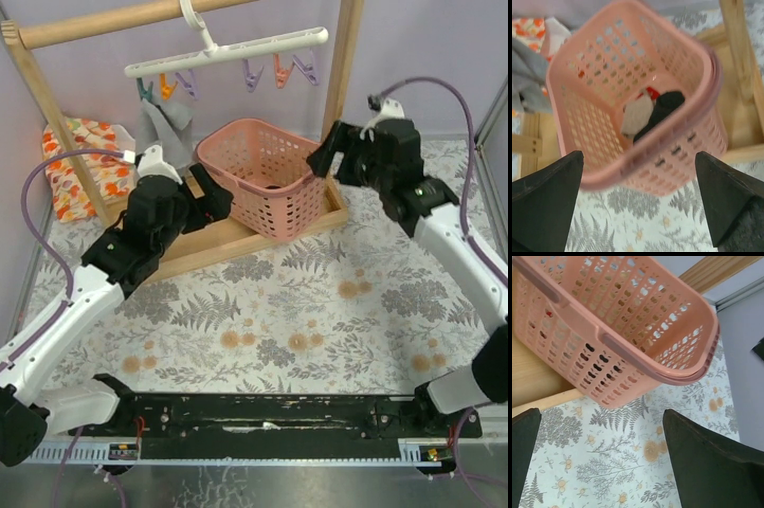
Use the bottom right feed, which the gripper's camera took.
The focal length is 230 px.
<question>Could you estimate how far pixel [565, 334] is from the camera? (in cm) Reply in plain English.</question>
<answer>Approximately 27.3cm.</answer>
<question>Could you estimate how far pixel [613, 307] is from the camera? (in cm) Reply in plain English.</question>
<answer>Approximately 43.1cm.</answer>
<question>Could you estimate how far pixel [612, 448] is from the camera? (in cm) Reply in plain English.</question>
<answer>Approximately 44.9cm.</answer>
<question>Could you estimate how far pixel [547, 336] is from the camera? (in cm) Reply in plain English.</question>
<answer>Approximately 29.4cm.</answer>
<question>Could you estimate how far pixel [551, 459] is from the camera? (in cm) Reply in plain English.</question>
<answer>Approximately 36.6cm.</answer>
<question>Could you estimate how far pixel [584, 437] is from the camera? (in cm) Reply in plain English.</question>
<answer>Approximately 41.3cm.</answer>
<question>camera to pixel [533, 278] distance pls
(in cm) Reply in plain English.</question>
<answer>Around 21.9cm.</answer>
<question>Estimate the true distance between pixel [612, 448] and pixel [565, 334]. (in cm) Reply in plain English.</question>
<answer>They're about 26.3cm apart.</answer>
